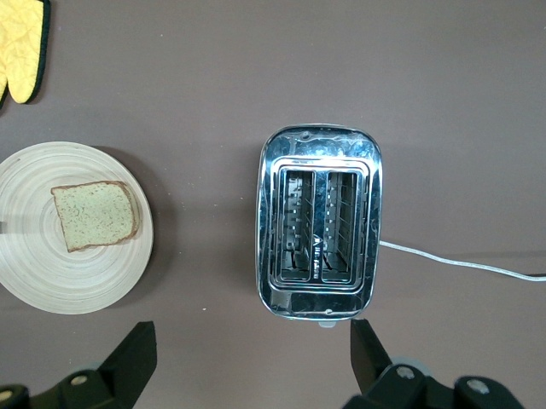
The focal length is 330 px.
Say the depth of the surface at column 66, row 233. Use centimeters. 57.2 centimeters
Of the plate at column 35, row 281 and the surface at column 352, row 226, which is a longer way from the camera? the plate at column 35, row 281
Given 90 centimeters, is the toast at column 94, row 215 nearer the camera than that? yes
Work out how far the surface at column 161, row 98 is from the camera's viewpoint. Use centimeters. 57.5 centimeters
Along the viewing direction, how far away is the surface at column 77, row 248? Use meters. 0.580 meters
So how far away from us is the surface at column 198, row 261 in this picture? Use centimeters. 60.5 centimeters
